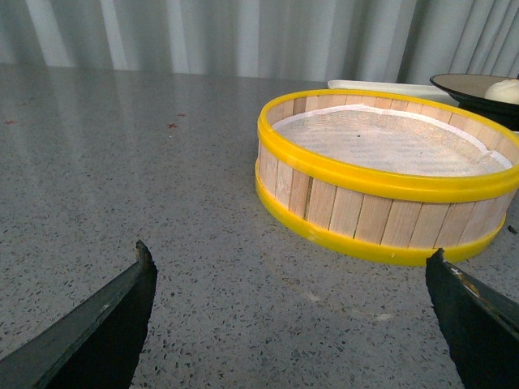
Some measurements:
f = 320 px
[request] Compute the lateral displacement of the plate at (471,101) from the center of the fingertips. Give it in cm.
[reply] 24.4 cm right, approximately.
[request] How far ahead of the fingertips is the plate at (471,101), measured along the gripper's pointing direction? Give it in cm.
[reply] Approx. 30.9 cm.
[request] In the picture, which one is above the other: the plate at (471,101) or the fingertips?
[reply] In the picture, the plate at (471,101) is above the fingertips.
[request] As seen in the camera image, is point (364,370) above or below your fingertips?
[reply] Point (364,370) appears below the fingertips in the camera image.
